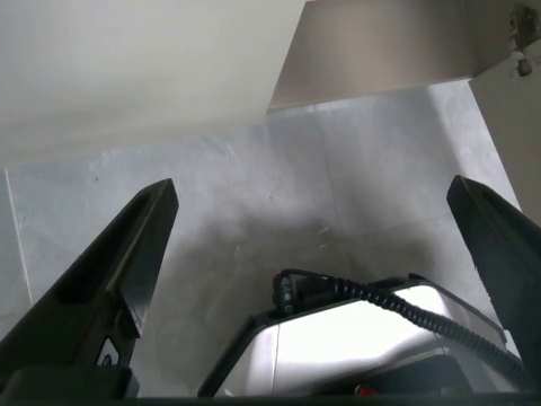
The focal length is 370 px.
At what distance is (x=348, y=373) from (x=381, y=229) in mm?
322

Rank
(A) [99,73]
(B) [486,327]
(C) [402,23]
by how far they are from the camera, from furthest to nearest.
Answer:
(C) [402,23]
(B) [486,327]
(A) [99,73]

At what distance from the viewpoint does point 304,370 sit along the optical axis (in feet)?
1.47

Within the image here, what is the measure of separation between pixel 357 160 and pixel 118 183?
0.44m

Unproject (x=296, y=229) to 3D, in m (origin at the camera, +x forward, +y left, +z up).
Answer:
(0.687, -0.051, -0.049)

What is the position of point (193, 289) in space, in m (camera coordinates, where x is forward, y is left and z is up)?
(0.659, 0.137, -0.154)

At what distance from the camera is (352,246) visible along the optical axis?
0.70 meters

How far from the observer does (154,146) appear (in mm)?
662

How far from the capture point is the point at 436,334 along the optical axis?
0.46 metres

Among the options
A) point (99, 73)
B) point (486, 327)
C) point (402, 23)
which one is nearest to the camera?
point (99, 73)

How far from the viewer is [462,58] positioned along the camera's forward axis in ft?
2.02

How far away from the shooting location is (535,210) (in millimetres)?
577

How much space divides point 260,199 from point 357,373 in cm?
34.2

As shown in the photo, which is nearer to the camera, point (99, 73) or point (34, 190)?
point (99, 73)

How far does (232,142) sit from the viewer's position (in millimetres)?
679

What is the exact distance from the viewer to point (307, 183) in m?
0.69

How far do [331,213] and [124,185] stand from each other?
37.9cm

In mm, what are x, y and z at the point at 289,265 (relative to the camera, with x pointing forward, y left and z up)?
(682, -36, -116)

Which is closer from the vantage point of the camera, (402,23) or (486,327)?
(486,327)

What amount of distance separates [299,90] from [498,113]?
0.34 metres

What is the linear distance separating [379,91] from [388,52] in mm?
69

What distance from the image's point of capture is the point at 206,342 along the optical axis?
66.2 cm
